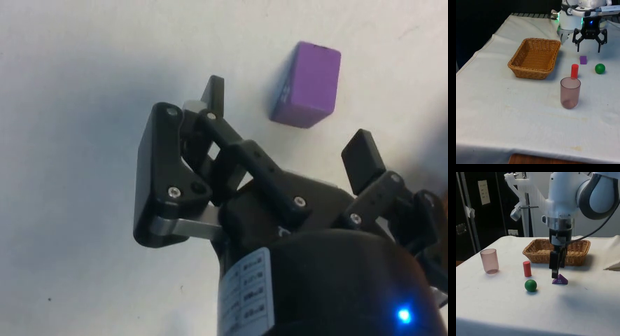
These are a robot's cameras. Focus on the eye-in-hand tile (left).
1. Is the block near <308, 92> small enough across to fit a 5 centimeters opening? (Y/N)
Y.
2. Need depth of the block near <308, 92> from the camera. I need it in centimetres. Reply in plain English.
Relative to the camera, the block near <308, 92> sits at a depth of 26.7 centimeters.
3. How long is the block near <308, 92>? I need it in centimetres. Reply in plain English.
The actual length of the block near <308, 92> is close to 5.7 centimeters.
